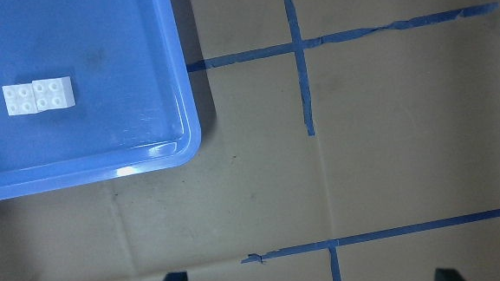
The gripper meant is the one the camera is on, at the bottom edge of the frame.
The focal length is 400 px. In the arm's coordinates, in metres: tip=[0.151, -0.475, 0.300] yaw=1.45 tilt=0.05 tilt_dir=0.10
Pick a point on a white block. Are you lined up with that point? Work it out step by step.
White block: at (18, 96)
Where the gripper would land: (287, 142)
Error right in the image ≈ -0.285 m
Error up in the image ≈ 0.060 m
Image right, in the arm's axes = (cos(yaw), sin(yaw)) = (cos(1.45), sin(1.45)) = (0.121, 0.993)
Image up, in the arm's axes = (-sin(yaw), cos(yaw)) = (-0.993, 0.121)
Move = error right * image right + error up * image up = -0.285 * (0.121, 0.993) + 0.060 * (-0.993, 0.121) = (-0.094, -0.276) m
New position = tip + move = (0.151, -0.475) + (-0.094, -0.276) = (0.057, -0.751) m
Length of the move = sqrt((-0.094)^2 + (-0.276)^2) = 0.292 m
Lined up (within 0.02 m)? 0.292 >= 0.02, so no
